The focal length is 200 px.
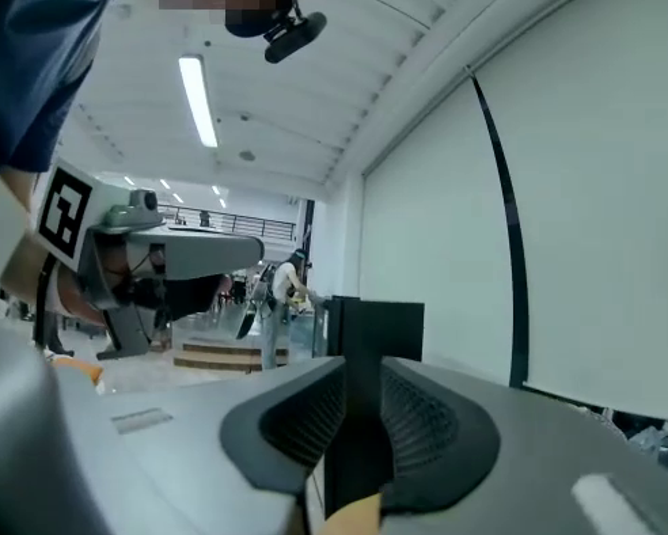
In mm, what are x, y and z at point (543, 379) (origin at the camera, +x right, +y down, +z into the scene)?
(853, 495, 535)

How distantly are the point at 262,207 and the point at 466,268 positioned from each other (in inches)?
281.38

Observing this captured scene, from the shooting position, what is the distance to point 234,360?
2.361 m

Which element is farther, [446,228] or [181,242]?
[446,228]

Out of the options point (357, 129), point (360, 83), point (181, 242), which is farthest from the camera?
point (357, 129)

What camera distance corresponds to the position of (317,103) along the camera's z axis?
1703 millimetres

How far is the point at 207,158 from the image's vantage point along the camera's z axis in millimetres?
2574

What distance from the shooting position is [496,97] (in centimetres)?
71.9

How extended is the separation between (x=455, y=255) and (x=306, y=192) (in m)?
2.693

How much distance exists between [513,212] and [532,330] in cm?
54.5

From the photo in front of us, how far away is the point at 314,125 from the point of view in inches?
79.15

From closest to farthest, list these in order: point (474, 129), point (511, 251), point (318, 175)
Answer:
point (511, 251) → point (474, 129) → point (318, 175)

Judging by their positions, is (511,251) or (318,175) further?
(318,175)

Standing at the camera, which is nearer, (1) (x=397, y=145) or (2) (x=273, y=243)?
(1) (x=397, y=145)

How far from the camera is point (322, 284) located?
295.8 cm

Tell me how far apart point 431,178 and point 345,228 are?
1.163m

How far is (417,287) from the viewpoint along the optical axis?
4.383 feet

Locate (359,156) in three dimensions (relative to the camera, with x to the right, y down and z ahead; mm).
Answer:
(254, -1236, 2099)

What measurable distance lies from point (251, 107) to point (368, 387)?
8.320ft

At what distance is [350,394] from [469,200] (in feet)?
3.660

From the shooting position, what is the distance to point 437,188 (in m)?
1.195

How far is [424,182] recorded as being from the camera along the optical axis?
52.36 inches

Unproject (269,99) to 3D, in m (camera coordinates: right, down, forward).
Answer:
(-0.689, -1.621, 1.657)
